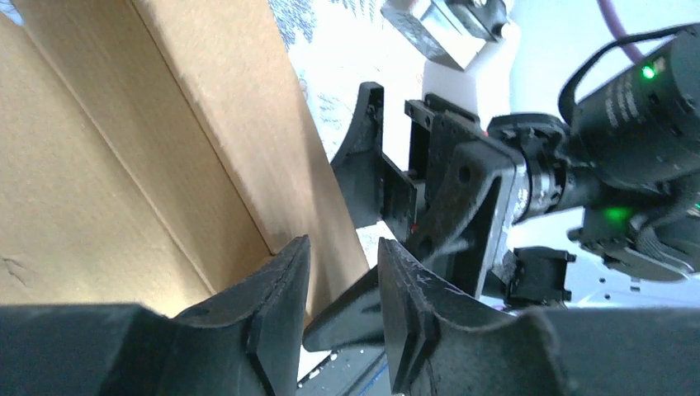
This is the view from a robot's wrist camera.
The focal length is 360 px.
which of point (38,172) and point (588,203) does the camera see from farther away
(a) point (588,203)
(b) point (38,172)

a

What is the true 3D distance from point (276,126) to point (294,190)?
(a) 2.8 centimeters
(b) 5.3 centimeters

a

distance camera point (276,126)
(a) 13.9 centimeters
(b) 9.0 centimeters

a

